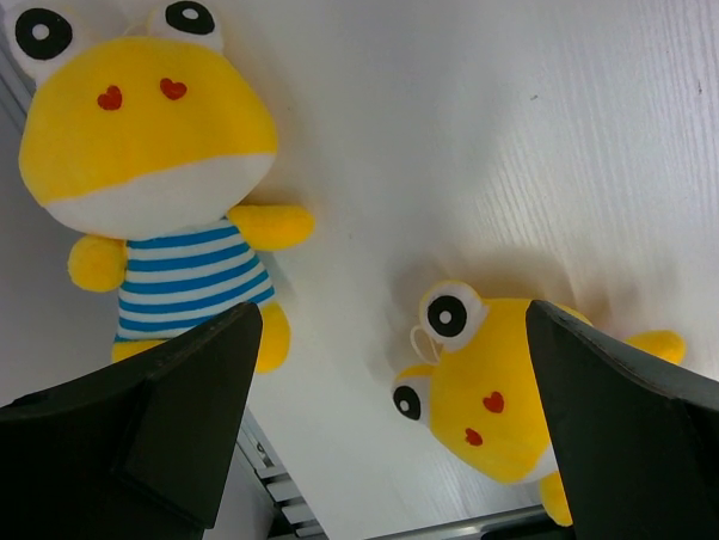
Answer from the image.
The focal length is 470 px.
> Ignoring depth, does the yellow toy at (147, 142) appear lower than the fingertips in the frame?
No.
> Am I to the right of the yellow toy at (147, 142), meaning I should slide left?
yes
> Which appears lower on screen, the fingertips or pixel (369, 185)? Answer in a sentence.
In the image, the fingertips appear lower than pixel (369, 185).
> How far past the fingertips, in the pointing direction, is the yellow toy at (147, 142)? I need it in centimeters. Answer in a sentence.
Only counting the approach direction, the yellow toy at (147, 142) is forward of the fingertip plane by 8.6 cm.
